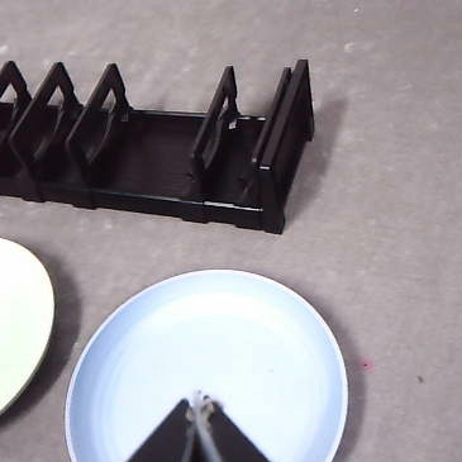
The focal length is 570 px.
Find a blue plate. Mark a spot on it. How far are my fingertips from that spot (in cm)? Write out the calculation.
Where the fingertips would meet: pixel (202, 412), depth ≈ 13.4 cm
Blue plate: pixel (212, 367), depth ≈ 43.2 cm
Ahead = object depth − fingertip depth = 43.2 − 13.4 = 29.8 cm
Right of the fingertips ≈ 0.7 cm
Down from the fingertips ≈ 2.4 cm
Total distance = √(ahead² + right² + down²) = √(29.8² + 0.7² + 2.4²) = 29.9 cm
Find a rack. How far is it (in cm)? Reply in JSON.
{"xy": [105, 133], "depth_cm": 54.5}
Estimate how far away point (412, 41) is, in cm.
55.3
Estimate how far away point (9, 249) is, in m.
0.509
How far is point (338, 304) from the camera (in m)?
0.434
